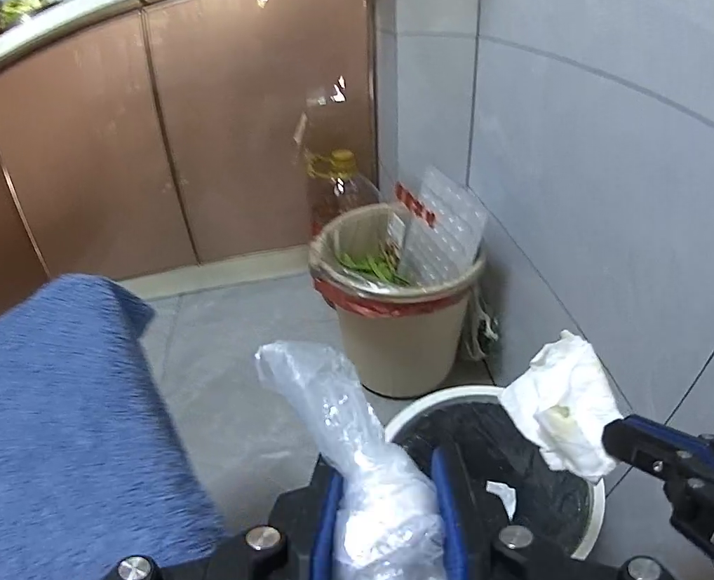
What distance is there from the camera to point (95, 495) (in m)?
0.179

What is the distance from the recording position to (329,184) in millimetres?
876

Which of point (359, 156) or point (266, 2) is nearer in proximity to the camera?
point (266, 2)

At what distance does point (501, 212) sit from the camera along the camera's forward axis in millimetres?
681

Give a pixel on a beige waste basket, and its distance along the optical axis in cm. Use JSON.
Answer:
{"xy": [403, 333], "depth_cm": 66.7}

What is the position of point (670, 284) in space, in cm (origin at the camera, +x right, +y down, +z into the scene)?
(28.0, -1.4, 31.4)

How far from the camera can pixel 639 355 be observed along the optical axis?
0.367 m

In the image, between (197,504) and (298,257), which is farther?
(298,257)

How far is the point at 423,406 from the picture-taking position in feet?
1.485

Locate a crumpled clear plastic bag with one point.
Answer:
(375, 523)

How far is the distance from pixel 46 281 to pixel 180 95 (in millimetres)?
619

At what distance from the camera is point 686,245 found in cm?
28.8

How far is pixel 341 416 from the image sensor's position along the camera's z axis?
10.8cm

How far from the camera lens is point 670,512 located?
12.11 inches

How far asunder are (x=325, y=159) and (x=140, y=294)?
0.620 m

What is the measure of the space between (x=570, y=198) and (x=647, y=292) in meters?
0.164

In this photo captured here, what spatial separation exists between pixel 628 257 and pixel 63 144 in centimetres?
106.4

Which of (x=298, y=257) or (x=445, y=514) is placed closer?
(x=445, y=514)

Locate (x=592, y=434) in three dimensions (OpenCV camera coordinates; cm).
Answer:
(11.4, 6.8, 17.8)

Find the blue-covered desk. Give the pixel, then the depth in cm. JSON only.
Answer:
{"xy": [31, 432], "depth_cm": 21.0}
